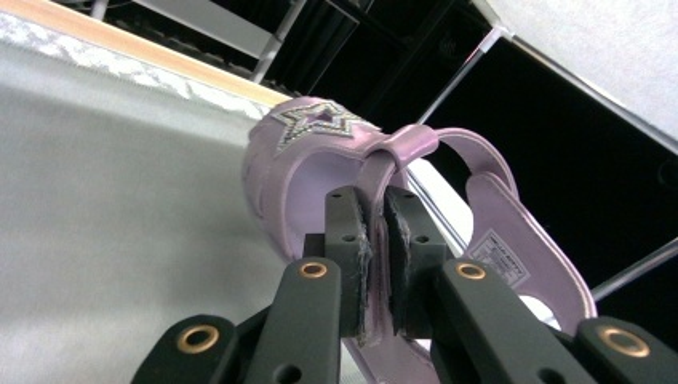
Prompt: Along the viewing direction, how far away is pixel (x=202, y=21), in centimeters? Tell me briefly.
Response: The depth of pixel (x=202, y=21) is 138.6 cm.

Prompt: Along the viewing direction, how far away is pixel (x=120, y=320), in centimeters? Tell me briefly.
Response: The depth of pixel (x=120, y=320) is 12.4 cm.

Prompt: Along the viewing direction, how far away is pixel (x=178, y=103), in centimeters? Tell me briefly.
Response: The depth of pixel (x=178, y=103) is 24.6 cm.

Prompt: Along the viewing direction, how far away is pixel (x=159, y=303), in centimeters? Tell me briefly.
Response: The depth of pixel (x=159, y=303) is 13.7 cm.

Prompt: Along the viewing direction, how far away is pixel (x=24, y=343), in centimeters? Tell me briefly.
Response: The depth of pixel (x=24, y=343) is 10.5 cm.

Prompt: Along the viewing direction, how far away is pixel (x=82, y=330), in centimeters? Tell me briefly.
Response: The depth of pixel (x=82, y=330) is 11.5 cm.

